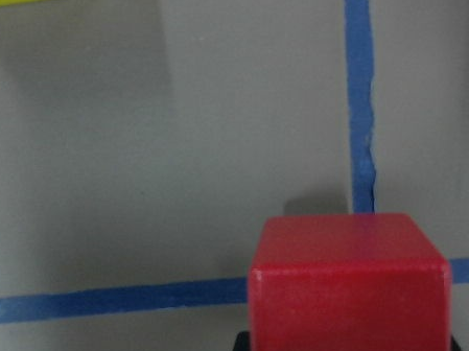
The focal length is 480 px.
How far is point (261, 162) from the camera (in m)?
0.174
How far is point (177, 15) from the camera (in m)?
0.166
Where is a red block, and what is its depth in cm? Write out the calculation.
Position in the image: (349, 290)
Endpoints: (251, 323), (448, 323)
Size in pixels = 448 - 251 = 197 px
Actual size: about 4.8 cm
Depth = focal length * actual size / size in pixels = 480 * 4.8 / 197 = 11.7 cm
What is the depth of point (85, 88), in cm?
16.8
